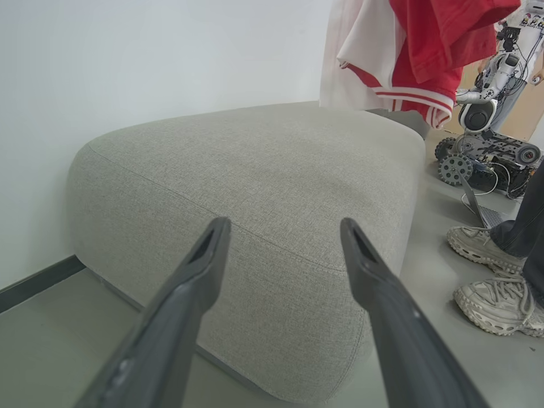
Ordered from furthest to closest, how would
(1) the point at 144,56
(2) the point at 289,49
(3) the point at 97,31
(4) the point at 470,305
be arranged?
(2) the point at 289,49 → (4) the point at 470,305 → (1) the point at 144,56 → (3) the point at 97,31

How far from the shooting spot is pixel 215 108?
30.32 inches

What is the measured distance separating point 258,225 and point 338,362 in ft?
0.64

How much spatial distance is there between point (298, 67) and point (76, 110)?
81.2cm

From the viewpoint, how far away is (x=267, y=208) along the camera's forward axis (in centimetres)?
36.2

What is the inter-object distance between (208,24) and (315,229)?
1.877ft

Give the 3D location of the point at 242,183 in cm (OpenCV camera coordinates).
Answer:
(-4.0, -2.8, 39.0)

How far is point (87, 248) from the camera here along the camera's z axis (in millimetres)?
484

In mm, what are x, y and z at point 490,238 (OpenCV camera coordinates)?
(753, 117, 888)

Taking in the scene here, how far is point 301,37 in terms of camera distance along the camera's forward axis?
3.219 ft

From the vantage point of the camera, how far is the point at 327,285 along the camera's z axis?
0.31m

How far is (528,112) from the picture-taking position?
2.15m

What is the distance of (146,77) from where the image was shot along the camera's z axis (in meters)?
0.57

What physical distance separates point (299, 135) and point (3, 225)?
21.83 inches

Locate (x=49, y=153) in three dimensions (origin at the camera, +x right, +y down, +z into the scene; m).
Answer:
(-0.383, -0.087, 0.474)

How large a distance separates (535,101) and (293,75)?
93.09 inches

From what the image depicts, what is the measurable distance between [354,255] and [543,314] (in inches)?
34.79

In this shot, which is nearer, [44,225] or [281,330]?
[281,330]

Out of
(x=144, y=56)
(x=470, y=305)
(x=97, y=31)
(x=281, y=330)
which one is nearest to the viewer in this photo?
(x=281, y=330)

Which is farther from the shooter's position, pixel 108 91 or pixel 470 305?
pixel 470 305

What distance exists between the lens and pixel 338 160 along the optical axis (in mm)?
509

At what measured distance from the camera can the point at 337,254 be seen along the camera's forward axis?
32.4 centimetres

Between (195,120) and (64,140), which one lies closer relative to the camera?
(64,140)
